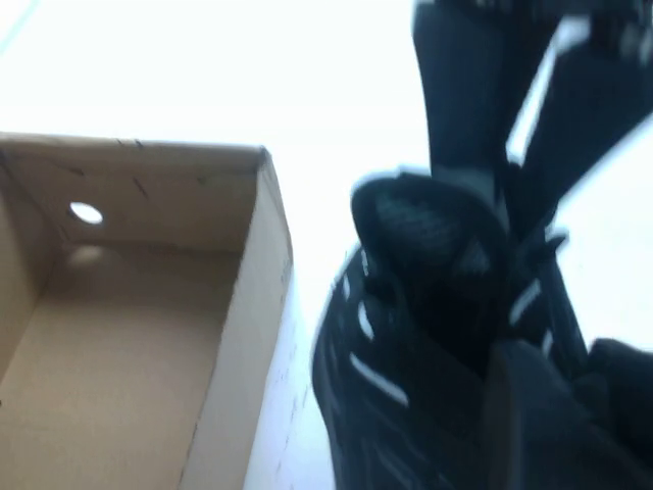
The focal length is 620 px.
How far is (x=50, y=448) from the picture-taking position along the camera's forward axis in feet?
1.425

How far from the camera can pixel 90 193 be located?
471mm

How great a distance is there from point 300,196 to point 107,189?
165 mm

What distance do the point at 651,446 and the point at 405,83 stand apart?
56.5 centimetres

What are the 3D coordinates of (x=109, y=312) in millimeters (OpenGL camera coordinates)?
(-168, -43, -491)

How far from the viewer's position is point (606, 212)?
0.507m

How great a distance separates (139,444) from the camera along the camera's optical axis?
0.431 meters

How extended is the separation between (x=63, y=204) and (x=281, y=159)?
0.631 ft

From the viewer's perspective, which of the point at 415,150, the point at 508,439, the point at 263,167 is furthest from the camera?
the point at 415,150

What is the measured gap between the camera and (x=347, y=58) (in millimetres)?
645

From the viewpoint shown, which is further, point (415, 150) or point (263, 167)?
point (415, 150)

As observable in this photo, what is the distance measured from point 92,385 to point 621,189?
0.447 m

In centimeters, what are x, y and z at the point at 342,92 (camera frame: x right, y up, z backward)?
(1.9, 16.6, -61.9)

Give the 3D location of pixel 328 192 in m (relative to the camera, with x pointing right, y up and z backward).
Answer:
(0.005, 0.059, -0.550)

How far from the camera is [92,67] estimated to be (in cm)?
67.1

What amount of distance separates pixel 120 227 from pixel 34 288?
83 mm

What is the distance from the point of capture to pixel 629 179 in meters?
0.523

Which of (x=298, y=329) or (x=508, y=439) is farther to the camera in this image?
(x=298, y=329)

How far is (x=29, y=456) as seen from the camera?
17.02 inches

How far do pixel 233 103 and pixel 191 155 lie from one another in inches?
8.87

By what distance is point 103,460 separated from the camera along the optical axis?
16.80 inches

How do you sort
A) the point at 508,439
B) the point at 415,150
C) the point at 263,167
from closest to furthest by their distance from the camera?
1. the point at 508,439
2. the point at 263,167
3. the point at 415,150

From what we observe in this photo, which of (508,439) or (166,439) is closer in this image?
(508,439)
